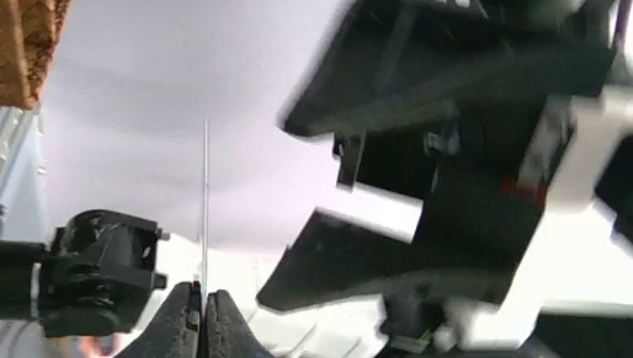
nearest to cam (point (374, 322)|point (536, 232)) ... point (536, 232)
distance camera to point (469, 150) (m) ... 0.294
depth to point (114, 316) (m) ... 0.429
